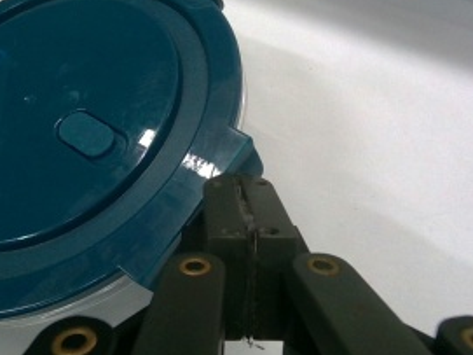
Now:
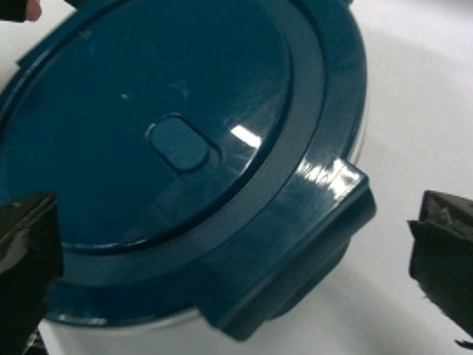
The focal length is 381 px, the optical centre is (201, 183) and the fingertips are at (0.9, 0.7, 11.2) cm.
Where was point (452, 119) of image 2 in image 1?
[316, 110]
